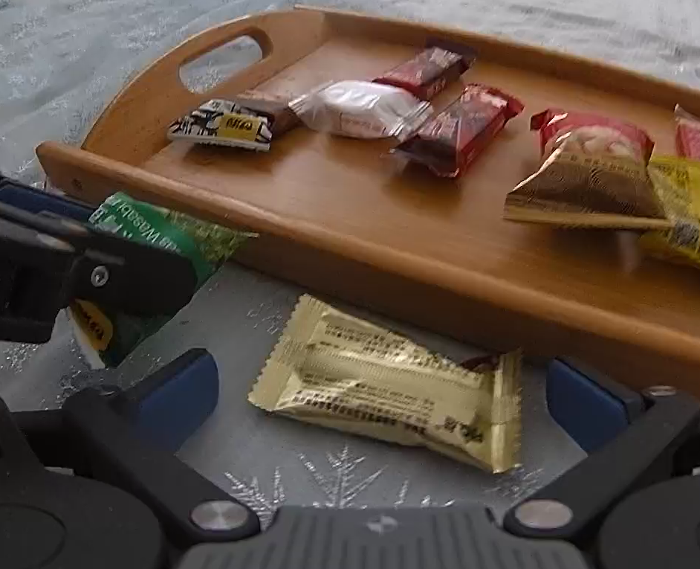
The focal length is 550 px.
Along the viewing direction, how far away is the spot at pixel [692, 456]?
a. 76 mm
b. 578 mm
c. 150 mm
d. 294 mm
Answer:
a
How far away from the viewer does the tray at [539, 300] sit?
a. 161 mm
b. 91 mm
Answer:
a
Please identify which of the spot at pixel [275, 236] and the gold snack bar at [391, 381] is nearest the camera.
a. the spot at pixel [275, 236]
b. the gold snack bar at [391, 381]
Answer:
b
